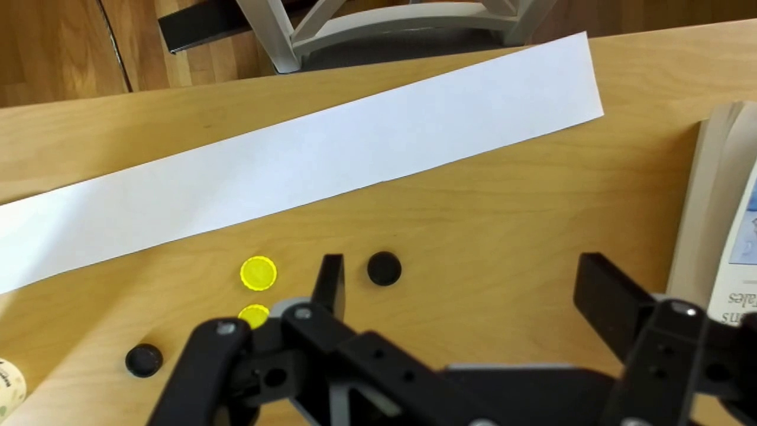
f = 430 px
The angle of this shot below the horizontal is 81°.
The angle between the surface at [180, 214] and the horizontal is 0°.
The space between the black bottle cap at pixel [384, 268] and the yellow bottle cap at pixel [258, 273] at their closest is 0.085 meters.
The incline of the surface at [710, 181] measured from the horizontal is 88°.
